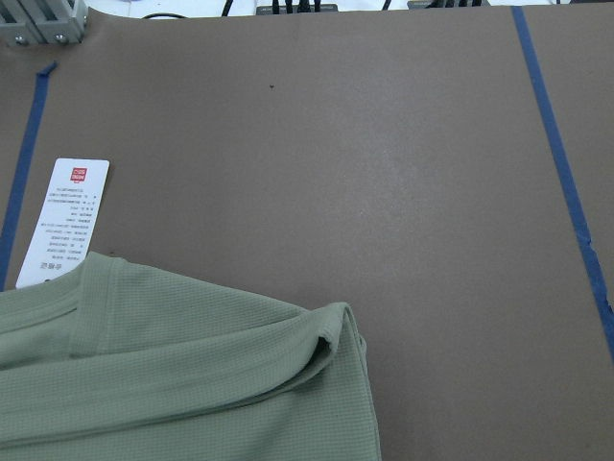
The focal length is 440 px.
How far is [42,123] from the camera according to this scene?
343mm

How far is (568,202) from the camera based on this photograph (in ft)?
1.040

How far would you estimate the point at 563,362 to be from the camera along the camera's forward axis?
27.4 centimetres

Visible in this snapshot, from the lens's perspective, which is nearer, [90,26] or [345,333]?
[345,333]

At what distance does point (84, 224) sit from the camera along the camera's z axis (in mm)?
310

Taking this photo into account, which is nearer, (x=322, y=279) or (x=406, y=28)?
(x=322, y=279)

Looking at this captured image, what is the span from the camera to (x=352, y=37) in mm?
378

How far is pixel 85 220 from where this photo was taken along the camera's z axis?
12.24 inches

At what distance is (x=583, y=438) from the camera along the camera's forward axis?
0.257 m

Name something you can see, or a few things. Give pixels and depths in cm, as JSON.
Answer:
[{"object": "tag", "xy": [61, 221], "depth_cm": 31.1}]

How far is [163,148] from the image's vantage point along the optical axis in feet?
1.095

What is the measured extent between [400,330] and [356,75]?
207mm

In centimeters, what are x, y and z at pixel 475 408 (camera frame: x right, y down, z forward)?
(9.9, 10.7, 26.4)

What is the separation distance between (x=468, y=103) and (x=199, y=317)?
26.0cm

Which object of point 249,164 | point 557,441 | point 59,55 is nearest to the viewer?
point 557,441

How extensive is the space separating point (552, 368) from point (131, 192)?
0.302 m

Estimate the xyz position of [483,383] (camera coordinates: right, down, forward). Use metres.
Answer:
(0.106, 0.094, 0.269)

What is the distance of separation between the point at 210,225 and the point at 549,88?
11.35 inches
